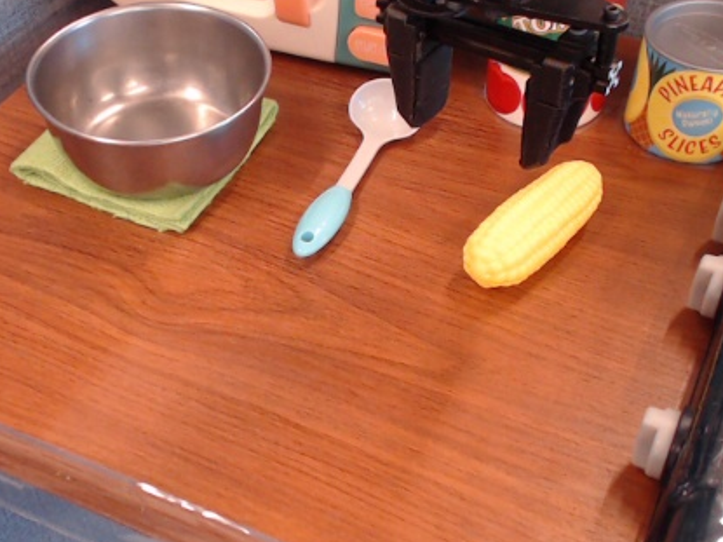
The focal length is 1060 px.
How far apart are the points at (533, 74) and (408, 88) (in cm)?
6.0
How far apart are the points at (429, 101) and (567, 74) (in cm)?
7.7
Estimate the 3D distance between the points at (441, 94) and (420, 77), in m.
0.024
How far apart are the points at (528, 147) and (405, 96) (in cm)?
5.7
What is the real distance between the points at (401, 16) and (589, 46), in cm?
7.3
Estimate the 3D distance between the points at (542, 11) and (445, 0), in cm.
5.5
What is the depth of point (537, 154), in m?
0.402
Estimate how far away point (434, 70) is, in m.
0.429
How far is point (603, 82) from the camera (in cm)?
37.5
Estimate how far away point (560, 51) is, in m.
0.377
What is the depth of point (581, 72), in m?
0.379
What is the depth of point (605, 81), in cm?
37.4
